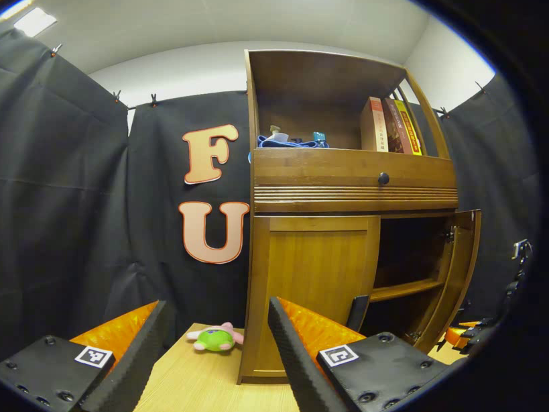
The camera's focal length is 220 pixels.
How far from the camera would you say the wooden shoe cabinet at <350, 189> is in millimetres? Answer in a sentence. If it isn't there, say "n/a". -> Its depth is about 429 mm.
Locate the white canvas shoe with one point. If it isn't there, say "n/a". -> n/a
